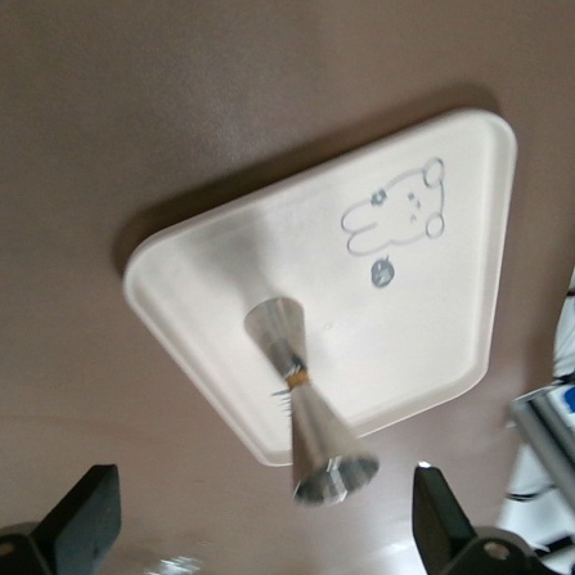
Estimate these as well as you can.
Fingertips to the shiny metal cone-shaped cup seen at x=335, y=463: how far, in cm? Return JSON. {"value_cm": 6.3}
